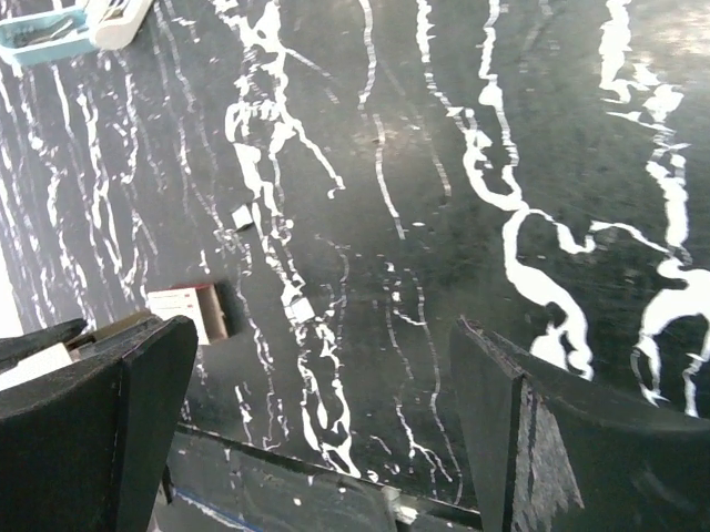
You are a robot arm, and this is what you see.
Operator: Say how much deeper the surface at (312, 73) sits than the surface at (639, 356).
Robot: 2.4 in
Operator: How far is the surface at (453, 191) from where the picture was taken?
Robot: 7.5 in
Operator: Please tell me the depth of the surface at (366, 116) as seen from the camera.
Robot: 8.2 in
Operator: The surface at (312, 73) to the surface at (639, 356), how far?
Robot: 6.9 in
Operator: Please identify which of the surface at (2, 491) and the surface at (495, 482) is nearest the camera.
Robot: the surface at (2, 491)
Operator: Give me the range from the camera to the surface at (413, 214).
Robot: 8.1 in
